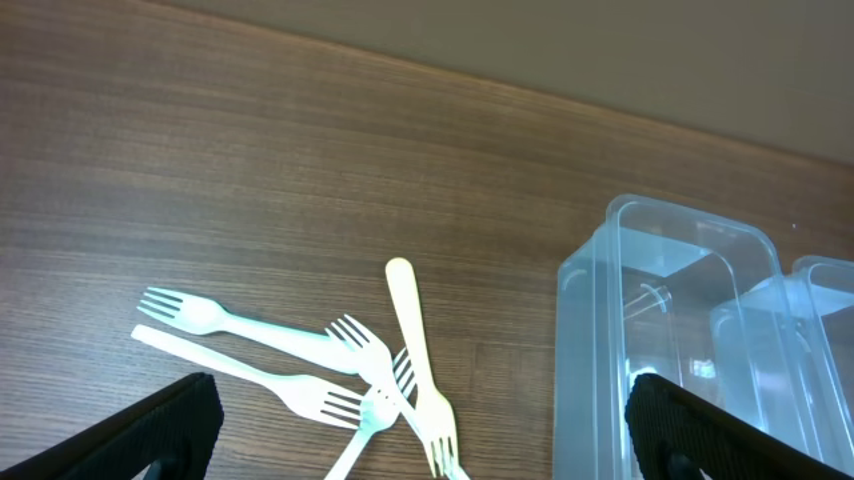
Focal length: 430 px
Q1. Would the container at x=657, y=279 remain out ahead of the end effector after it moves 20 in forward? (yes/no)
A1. no

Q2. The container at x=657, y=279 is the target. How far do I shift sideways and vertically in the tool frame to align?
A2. right by 8.2 in, then down by 5.1 in

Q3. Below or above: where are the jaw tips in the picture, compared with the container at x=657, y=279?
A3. below

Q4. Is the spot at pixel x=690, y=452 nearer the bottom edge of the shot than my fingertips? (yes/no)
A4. yes

